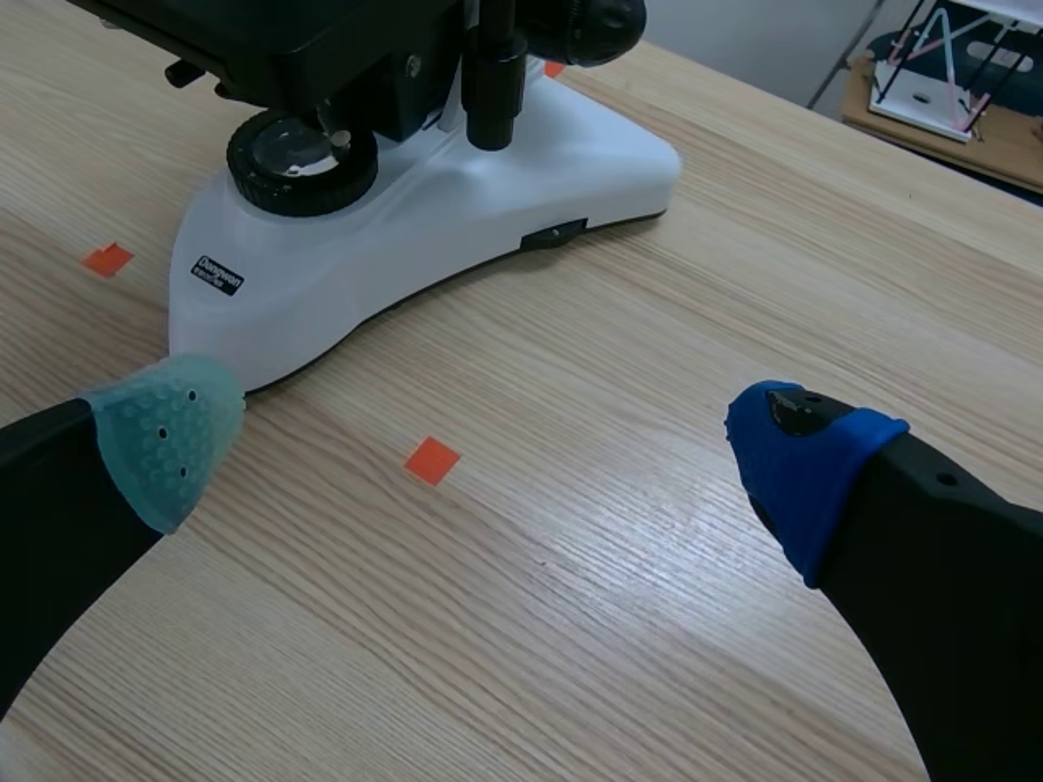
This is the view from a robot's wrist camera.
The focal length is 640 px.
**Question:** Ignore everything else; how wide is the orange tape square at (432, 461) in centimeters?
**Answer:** about 1.9 cm

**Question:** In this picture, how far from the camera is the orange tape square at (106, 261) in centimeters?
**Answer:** about 34.2 cm

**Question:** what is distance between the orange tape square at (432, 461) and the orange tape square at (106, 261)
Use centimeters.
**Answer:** about 21.4 cm

